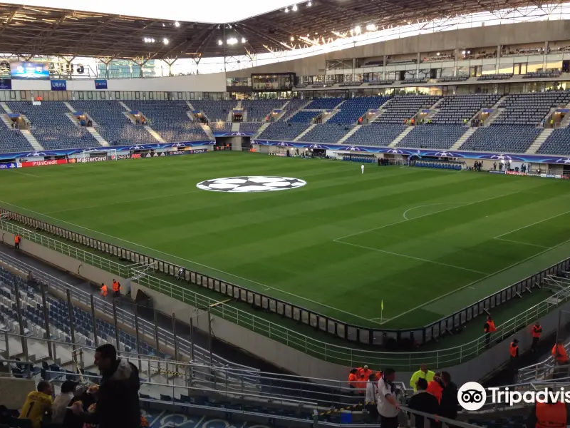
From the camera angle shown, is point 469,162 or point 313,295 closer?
point 313,295

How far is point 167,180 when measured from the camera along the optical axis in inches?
1868

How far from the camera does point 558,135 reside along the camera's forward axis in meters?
51.2

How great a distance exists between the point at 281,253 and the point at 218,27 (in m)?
56.3

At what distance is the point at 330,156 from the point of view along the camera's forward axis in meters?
66.8

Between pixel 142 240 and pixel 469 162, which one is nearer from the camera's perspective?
pixel 142 240

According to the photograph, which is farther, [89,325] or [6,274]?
[6,274]

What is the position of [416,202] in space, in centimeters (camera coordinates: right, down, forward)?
(921, -82, 3592)

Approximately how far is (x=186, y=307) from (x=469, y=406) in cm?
1232

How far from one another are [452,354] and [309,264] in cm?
916

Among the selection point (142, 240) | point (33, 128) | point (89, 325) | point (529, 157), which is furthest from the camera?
point (33, 128)

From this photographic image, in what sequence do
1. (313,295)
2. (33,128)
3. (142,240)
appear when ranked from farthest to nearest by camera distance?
1. (33,128)
2. (142,240)
3. (313,295)

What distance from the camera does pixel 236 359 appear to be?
648 inches

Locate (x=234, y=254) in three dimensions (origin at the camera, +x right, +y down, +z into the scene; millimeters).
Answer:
(-2399, 1927, 24751)

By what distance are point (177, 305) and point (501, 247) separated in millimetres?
15669

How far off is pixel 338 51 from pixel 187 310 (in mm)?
66863

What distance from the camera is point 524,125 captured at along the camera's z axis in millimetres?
55432

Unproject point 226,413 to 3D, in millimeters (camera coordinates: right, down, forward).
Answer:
(-983, 3335, 8666)

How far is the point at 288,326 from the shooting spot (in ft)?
56.6

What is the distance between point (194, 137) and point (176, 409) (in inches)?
2810

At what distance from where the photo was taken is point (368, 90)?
3045 inches

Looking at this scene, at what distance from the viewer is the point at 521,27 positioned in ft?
197

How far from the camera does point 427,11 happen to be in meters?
63.0
